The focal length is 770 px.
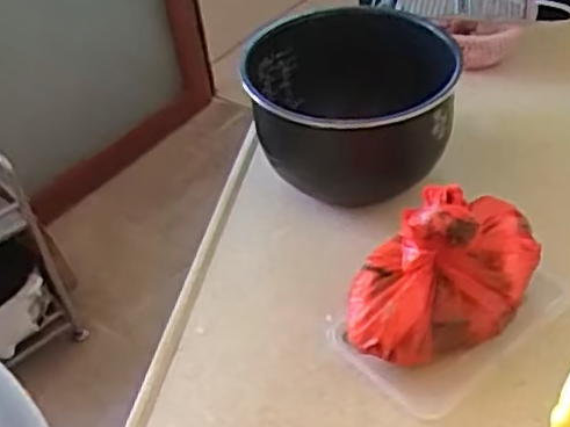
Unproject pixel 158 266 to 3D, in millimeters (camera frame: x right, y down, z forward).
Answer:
(-301, 126, 1890)

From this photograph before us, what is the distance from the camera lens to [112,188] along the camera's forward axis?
7.066 feet

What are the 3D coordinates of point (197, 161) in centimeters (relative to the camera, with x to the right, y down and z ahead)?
(-23.1, -13.9, 209.3)

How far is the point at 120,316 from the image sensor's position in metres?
1.884

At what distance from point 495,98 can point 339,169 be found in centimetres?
28.1

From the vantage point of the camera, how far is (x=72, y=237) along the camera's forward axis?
2082 millimetres

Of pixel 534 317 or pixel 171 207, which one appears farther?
pixel 171 207

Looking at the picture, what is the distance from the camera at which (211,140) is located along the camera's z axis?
6.981 ft

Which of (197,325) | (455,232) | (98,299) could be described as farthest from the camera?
(98,299)

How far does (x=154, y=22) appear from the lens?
8.058ft

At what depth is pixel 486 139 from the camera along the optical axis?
90.5 centimetres

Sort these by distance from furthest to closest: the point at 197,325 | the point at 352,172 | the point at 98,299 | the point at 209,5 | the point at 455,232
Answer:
the point at 209,5, the point at 98,299, the point at 352,172, the point at 197,325, the point at 455,232

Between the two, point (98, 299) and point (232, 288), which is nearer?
point (232, 288)

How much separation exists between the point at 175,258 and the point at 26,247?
1.252 ft

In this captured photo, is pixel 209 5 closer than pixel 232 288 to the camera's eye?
No

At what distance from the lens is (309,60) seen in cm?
89.1

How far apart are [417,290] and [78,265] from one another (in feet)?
4.821

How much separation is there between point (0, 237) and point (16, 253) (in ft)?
0.147

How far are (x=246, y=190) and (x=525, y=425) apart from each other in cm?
37.2

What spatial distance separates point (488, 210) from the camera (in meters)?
0.705

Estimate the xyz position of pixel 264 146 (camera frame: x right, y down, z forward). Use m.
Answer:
(-0.023, -0.074, 0.852)

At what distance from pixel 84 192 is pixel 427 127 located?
168.3 centimetres

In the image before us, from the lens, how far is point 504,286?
68.0 centimetres
